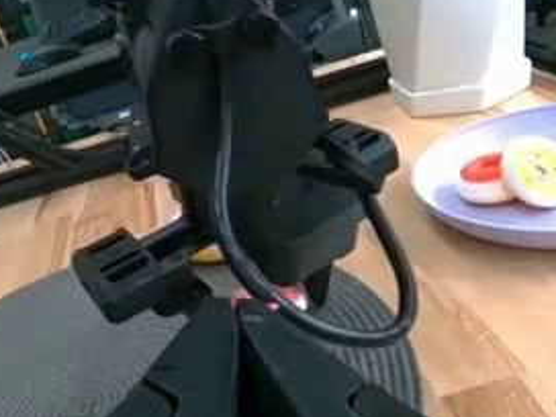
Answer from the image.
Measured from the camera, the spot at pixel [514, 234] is 16 inches away.
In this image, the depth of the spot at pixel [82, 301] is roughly 19 inches.
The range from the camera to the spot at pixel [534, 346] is 14 inches.
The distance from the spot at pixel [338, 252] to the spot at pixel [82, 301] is 10 inches.
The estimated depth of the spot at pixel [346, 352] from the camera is 15 inches.
